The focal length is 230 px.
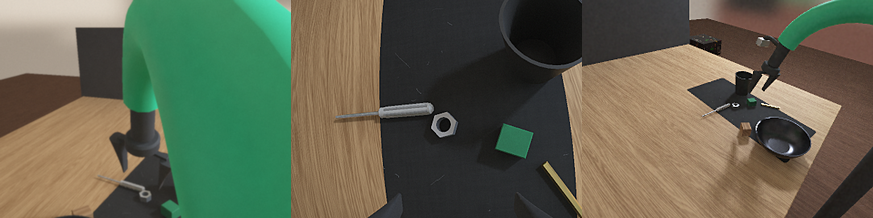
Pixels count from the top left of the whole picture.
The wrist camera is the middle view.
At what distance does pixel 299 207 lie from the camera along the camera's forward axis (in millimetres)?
308

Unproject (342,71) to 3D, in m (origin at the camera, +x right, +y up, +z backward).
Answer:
(-0.142, 0.056, -0.318)

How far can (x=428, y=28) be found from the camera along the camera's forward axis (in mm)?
291

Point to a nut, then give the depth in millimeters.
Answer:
[437, 122], 257 millimeters

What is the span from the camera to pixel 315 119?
0.32 metres

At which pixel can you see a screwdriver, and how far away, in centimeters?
[396, 111], 26.8 centimeters

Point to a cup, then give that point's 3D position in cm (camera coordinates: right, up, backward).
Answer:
(546,31), at (12.2, 9.0, -22.5)

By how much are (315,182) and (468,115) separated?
252 mm

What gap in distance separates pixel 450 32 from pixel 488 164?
172 millimetres

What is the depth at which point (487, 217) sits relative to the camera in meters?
0.23

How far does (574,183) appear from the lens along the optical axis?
0.697 feet

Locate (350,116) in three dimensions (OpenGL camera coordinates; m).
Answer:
(-0.115, -0.009, -0.290)

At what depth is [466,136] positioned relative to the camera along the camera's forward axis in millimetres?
255

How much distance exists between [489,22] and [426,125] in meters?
0.15

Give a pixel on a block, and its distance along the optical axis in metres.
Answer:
[514,141], 0.217 metres

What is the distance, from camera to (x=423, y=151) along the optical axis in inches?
10.45

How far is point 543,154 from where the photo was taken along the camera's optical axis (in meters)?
0.23
